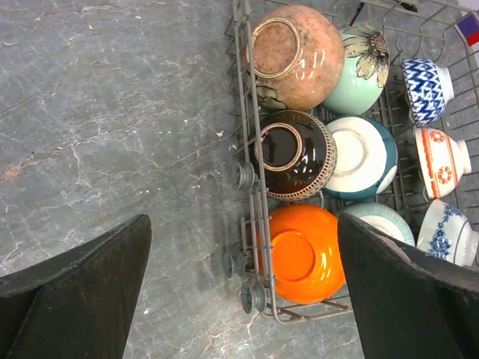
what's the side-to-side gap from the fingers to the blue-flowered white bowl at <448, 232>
27.1cm to the right

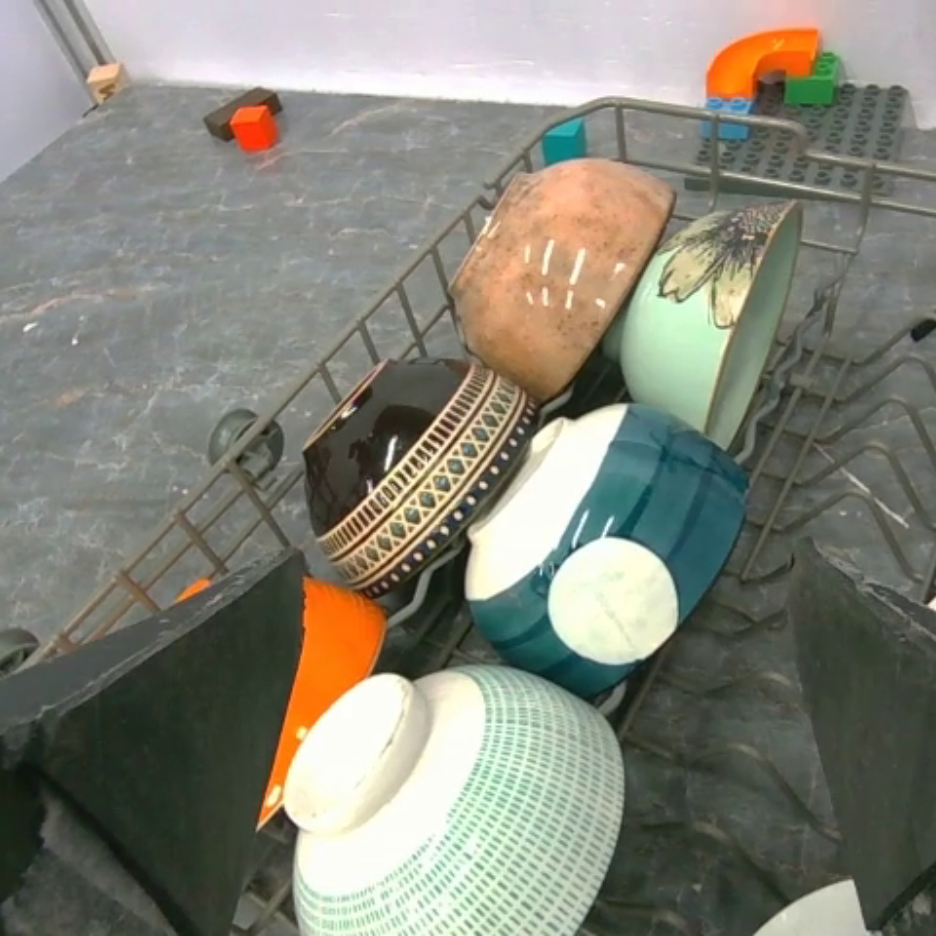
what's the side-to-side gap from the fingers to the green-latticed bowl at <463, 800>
2.2cm to the left

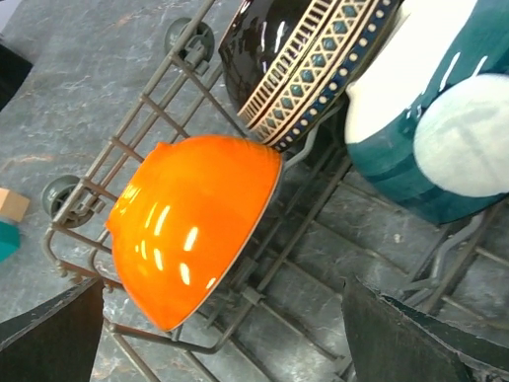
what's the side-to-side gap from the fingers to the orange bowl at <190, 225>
1.4cm to the left

